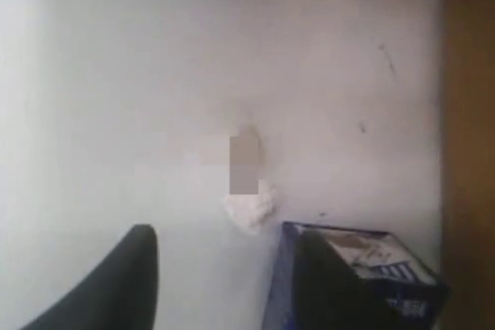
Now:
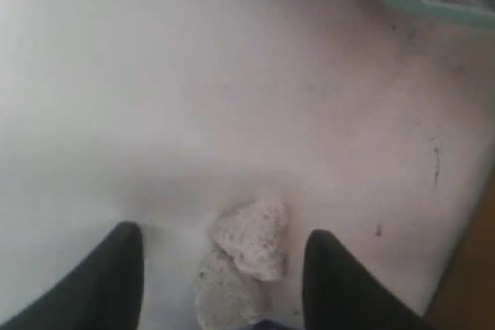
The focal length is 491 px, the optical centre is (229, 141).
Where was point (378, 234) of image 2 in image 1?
[363, 131]
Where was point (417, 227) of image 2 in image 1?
[396, 113]
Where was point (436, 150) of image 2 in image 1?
[382, 45]
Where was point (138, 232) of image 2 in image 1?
on the gripper
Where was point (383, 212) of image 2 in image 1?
[359, 109]
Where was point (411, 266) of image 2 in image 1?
[407, 147]
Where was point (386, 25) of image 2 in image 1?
out of view
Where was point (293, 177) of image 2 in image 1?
[271, 105]
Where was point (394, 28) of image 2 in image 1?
out of view
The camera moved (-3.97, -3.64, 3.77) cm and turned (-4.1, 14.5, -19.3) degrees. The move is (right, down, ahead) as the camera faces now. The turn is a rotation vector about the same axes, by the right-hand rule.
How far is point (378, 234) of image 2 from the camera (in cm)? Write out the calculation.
In image 1: (363, 131)
Lens distortion: small
Without the rotation = (363, 131) rotated by (4.1, -14.5, 19.3) degrees = (240, 120)
Parallax in x = 240 - 378 = -138 px
Pixels from centre = 240 - 229 = 11 px
Depth = (focal length * move right - pixels from centre * move ahead) / parallax = (491 * (-3.97) - 11 * 3.77) / (-138) = (-1949.27 - 41.47) / (-138) = -1990.74 / (-138) = 14.4 cm
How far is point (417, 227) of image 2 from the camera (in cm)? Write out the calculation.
In image 1: (396, 113)
Lens distortion: small
Without the rotation = (396, 113) rotated by (4.1, -14.5, 19.3) degrees = (274, 114)
Parallax in x = 274 - 417 = -143 px
Pixels from centre = 274 - 229 = 45 px
Depth = (focal length * move right - pixels from centre * move ahead) / parallax = (491 * (-3.97) - 45 * 3.77) / (-143) = (-1949.27 - 169.65) / (-143) = -2118.92 / (-143) = 14.8 cm
